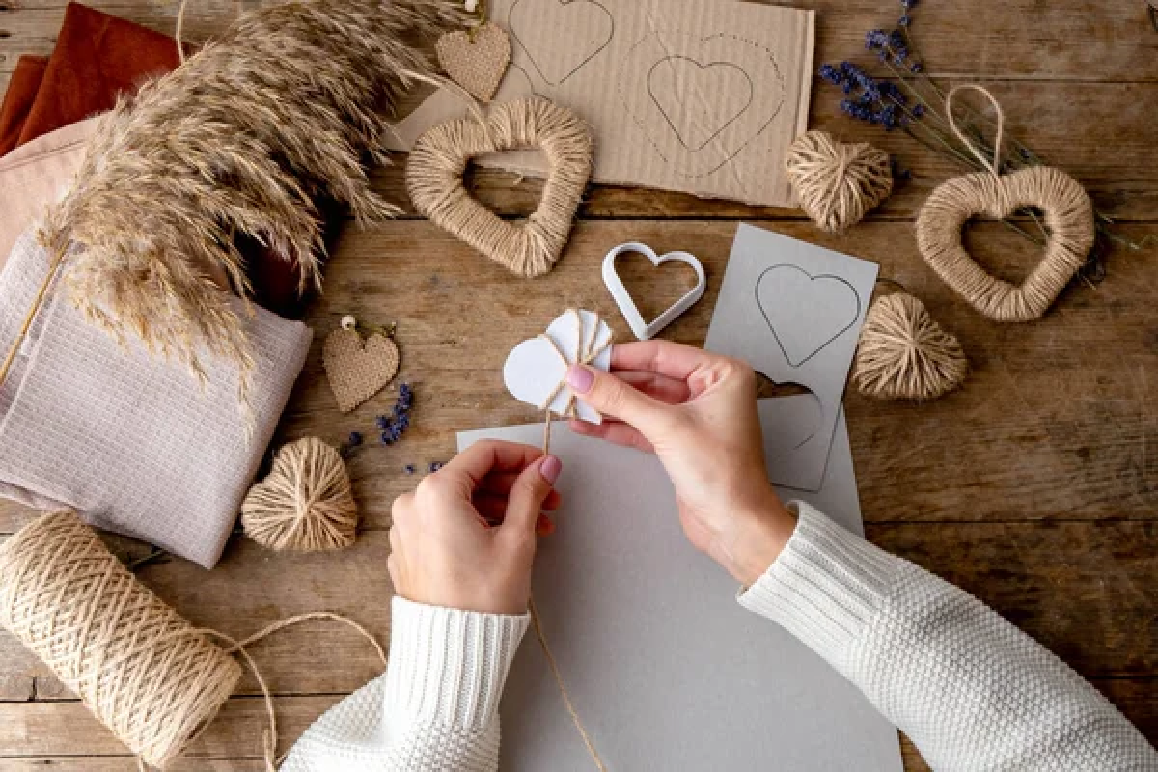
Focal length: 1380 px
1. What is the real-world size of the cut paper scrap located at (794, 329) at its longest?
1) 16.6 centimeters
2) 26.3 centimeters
1) 16.6 centimeters
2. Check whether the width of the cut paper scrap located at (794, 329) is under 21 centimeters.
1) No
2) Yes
2) Yes
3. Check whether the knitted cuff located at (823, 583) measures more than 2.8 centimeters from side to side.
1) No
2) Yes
2) Yes
